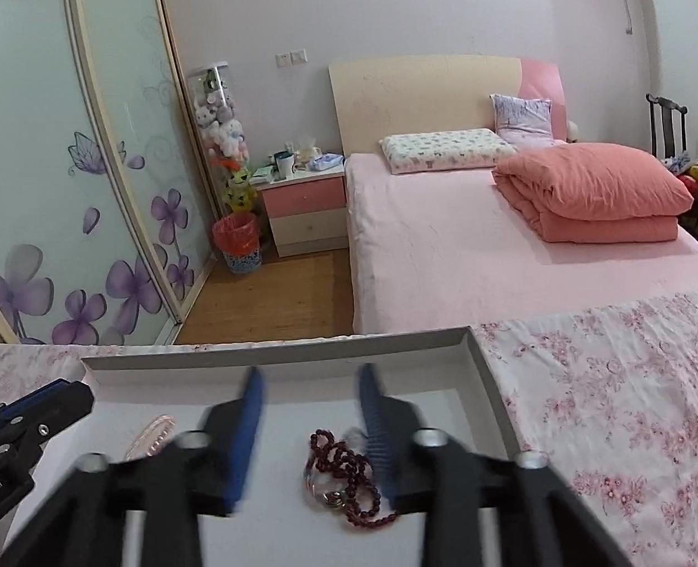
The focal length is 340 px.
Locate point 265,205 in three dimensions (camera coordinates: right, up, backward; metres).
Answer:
(-0.436, 0.415, -1.737)

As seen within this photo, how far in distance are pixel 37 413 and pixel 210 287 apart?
1.781 m

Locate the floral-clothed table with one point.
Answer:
[617,400]

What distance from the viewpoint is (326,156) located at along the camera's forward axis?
1815 millimetres

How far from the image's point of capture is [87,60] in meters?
0.807

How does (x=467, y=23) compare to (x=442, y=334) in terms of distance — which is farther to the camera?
(x=467, y=23)

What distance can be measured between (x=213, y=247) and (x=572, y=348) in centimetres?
205.6

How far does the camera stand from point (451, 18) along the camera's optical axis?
1469 mm

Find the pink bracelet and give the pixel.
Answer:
[152,436]

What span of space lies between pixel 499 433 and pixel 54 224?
122.9 centimetres

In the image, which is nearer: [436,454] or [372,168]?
[436,454]

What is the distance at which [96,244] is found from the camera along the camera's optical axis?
1001 millimetres

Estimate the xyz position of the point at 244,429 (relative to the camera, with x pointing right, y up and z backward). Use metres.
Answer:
(-0.026, -0.038, -0.079)

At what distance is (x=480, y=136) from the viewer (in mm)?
1594

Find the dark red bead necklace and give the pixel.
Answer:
(351, 483)

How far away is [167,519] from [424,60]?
205.5 centimetres

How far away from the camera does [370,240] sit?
1052mm

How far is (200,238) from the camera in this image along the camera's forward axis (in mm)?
1828

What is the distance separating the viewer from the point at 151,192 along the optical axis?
4.401 ft

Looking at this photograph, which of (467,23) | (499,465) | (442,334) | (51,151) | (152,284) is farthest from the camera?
(467,23)
